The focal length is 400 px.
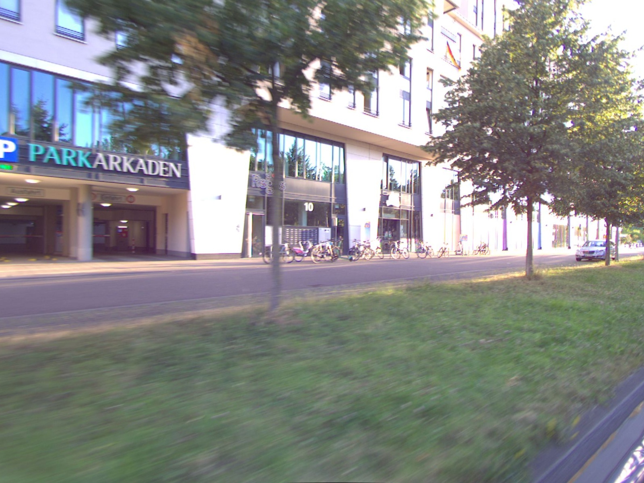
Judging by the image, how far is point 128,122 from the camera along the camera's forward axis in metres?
4.84

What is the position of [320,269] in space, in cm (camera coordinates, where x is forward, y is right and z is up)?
(1561, -6, -106)

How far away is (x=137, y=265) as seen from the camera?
15008 mm

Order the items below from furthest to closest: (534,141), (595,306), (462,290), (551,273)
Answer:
1. (551,273)
2. (534,141)
3. (462,290)
4. (595,306)

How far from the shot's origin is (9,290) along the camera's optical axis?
31.1 feet

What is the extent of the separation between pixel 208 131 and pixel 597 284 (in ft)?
39.5

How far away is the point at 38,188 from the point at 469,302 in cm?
2017

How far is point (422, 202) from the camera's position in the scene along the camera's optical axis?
3090 centimetres

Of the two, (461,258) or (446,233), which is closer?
(461,258)

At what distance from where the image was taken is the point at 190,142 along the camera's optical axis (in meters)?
6.38

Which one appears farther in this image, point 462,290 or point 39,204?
point 39,204

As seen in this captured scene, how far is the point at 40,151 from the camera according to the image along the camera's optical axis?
14.9 m

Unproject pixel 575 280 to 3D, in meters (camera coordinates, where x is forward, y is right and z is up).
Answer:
(12.26, 7.95, -1.18)

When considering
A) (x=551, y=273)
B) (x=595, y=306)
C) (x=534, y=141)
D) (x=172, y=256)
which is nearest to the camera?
(x=595, y=306)

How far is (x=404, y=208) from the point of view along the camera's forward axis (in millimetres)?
30339

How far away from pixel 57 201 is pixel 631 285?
2571 cm

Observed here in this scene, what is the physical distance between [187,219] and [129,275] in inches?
326

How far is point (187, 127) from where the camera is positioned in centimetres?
456

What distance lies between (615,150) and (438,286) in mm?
5716

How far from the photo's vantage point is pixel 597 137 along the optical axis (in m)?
11.0

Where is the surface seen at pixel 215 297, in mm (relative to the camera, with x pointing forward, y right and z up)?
(8904, -2340, -1176)

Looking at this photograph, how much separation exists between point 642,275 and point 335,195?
15667 millimetres

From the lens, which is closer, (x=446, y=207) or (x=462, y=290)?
(x=462, y=290)
